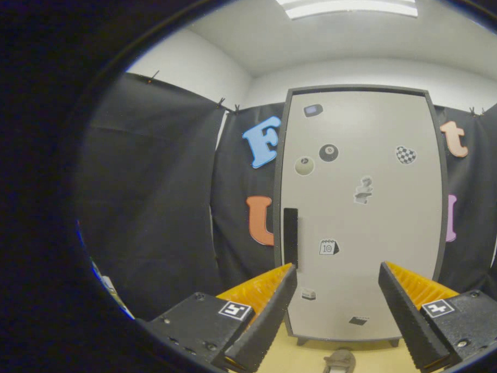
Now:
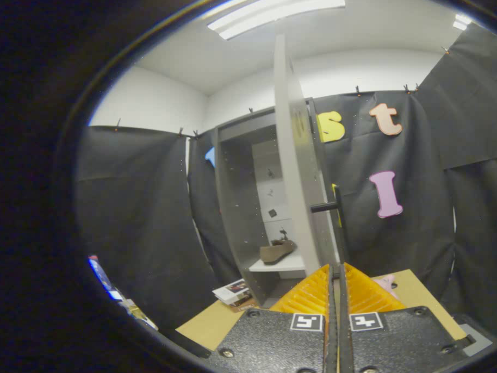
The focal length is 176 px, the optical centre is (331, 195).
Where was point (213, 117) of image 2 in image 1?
[256, 98]
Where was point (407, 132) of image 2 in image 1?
[471, 156]
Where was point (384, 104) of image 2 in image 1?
[453, 122]
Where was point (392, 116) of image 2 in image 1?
[460, 136]
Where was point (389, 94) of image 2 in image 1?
[457, 113]
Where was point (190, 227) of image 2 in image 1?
[203, 212]
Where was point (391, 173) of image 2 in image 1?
[453, 197]
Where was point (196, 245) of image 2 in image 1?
[204, 235]
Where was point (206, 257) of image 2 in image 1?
[213, 251]
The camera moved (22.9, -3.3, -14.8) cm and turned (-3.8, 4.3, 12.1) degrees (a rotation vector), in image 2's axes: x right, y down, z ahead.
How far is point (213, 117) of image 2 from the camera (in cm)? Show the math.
Match in image 1: (256, 98)
Lens distortion: too large to triangulate
Depth ~ 126.9 cm
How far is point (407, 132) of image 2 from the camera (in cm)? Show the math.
Match in image 1: (471, 156)
Lens distortion: too large to triangulate
Depth ~ 91.9 cm
